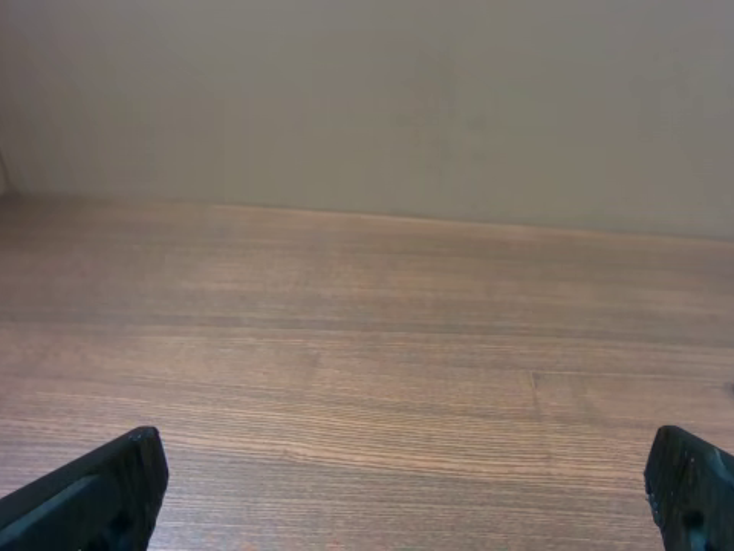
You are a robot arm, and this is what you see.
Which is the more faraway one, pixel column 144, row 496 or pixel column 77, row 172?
Pixel column 77, row 172.

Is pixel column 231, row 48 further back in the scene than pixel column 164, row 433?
Yes.

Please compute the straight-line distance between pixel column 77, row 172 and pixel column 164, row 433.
48.0 cm.

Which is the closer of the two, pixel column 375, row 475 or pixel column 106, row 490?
Pixel column 106, row 490.

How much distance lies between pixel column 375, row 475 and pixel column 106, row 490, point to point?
23.6 cm.

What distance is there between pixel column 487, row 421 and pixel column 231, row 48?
48.2 cm.

